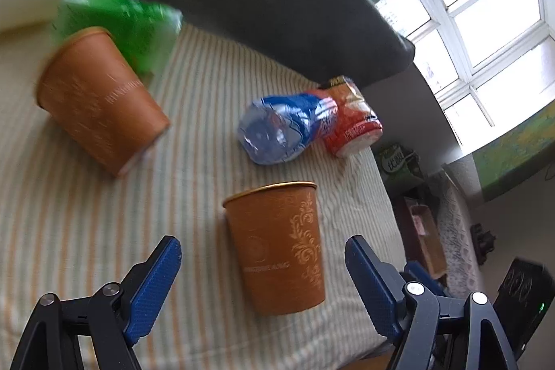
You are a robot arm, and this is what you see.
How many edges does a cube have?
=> A cube has twelve edges.
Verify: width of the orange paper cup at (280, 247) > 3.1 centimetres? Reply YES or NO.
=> YES.
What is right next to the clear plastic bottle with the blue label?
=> A red can
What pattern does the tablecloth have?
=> Thin stripes
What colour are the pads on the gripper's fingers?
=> The pads on the gripper's fingers are blue.
